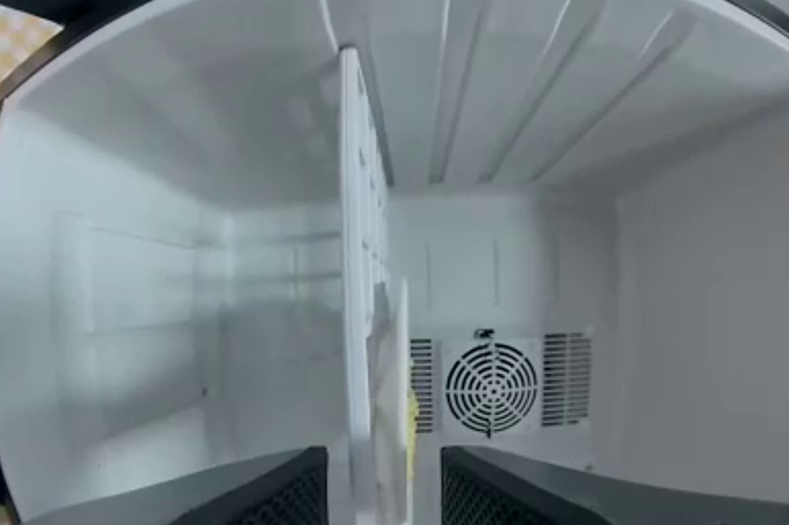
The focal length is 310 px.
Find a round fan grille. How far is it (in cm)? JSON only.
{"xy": [493, 378], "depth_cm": 24.9}
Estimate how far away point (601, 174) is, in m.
0.201
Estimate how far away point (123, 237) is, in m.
0.168
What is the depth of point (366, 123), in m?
0.122
